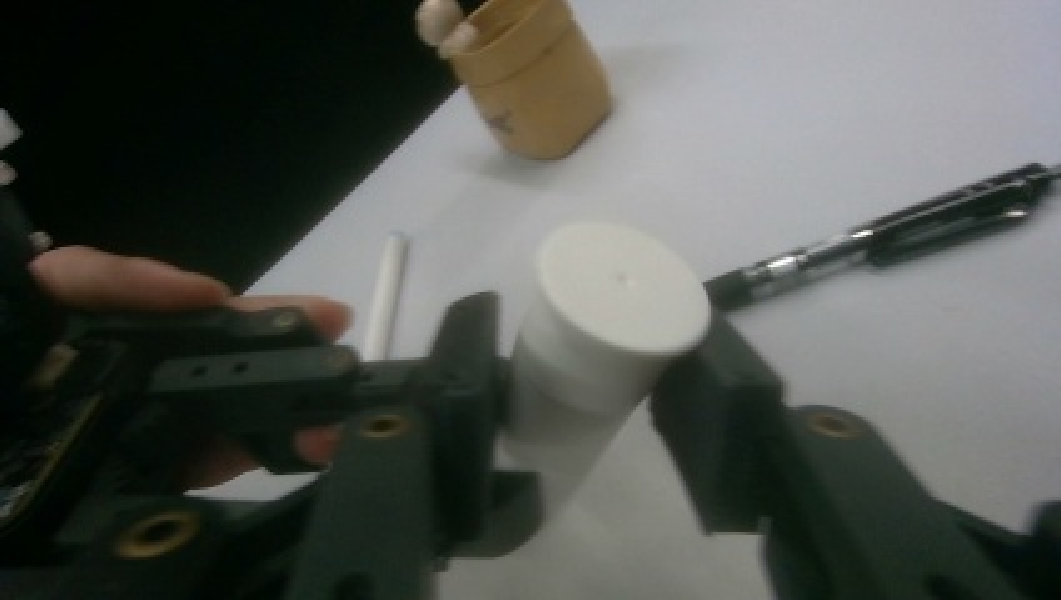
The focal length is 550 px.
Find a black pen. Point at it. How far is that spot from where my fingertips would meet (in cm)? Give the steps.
Where the fingertips would meet: pixel (572, 331), depth ≈ 11.2 cm
Black pen: pixel (967, 213), depth ≈ 16.3 cm
Ahead = object depth − fingertip depth = 16.3 − 11.2 = 5.1 cm
Right of the fingertips ≈ 12.3 cm
Down from the fingertips ≈ -3.3 cm
Distance = √(ahead² + right² + down²) = √(5.1² + 12.3² + (-3.3)²) = 13.7 cm
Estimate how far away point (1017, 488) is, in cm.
12.3
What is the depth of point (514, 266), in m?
0.280
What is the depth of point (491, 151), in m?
0.378
